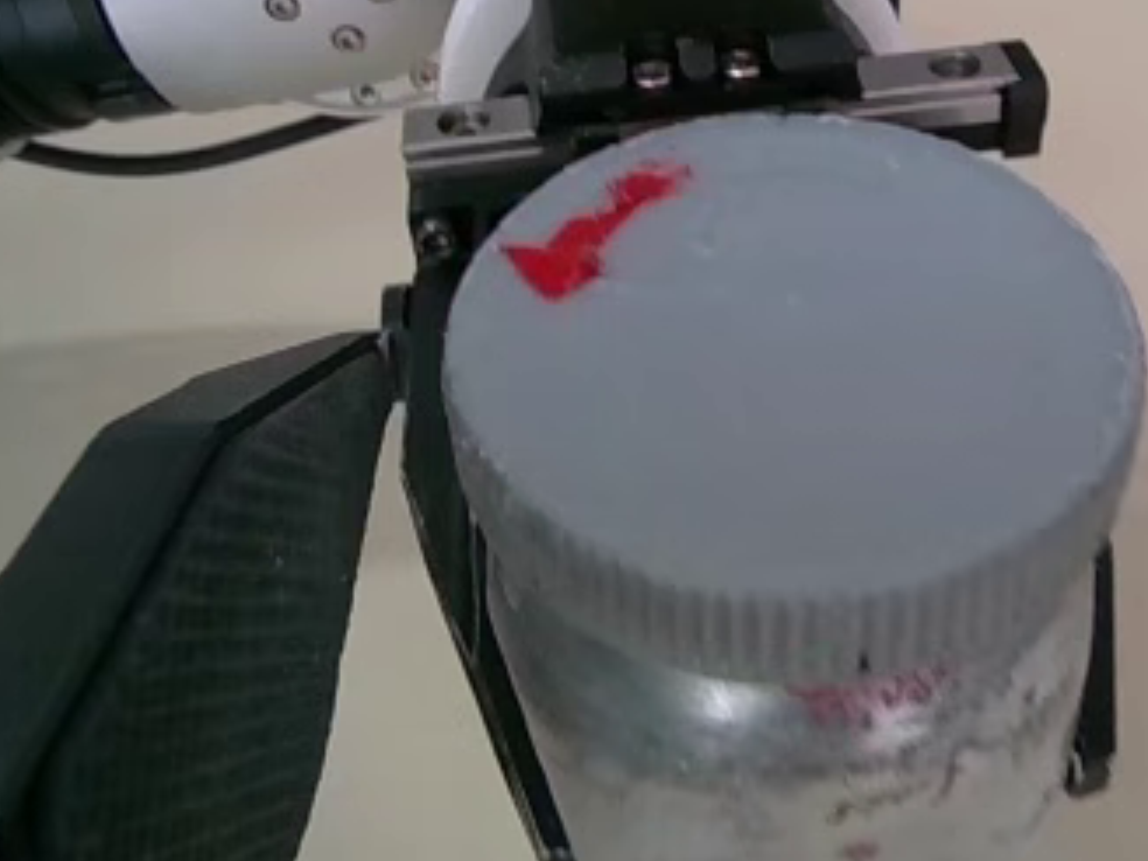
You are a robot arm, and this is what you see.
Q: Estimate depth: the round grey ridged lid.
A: About 8.5 cm.
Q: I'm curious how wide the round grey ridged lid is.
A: About 4.3 cm.
